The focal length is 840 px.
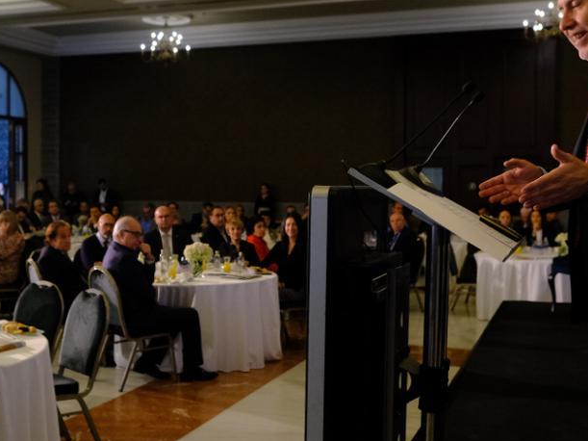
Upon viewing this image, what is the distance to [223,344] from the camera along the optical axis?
6577 millimetres

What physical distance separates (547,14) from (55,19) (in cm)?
697

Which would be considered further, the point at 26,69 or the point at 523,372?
the point at 26,69

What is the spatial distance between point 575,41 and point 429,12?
42.2 feet

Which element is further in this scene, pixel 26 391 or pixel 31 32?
pixel 31 32

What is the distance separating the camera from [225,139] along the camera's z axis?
1619 centimetres

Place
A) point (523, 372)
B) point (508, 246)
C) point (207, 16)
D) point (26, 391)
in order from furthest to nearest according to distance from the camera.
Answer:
point (207, 16), point (523, 372), point (26, 391), point (508, 246)

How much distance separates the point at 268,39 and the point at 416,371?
1404cm

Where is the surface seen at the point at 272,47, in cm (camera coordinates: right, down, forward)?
(-40, -323, 1579)

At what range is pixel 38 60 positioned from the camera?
55.9 feet

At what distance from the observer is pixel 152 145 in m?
16.6

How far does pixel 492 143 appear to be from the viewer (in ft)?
48.1

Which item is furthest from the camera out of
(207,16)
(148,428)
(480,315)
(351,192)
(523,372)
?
(207,16)

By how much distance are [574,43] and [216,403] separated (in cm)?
408

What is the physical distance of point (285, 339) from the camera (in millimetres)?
7892

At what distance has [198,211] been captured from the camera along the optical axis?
53.6 feet

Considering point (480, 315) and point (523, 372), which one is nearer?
point (523, 372)

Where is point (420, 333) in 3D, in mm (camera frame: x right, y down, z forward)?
(1231, 1108, 8315)

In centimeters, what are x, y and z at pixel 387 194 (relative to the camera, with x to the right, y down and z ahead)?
(20, -6, 179)

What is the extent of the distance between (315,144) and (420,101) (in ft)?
6.75

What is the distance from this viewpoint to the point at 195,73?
53.6 ft

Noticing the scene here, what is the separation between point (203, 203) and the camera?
1621cm

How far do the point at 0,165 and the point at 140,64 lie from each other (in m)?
3.40
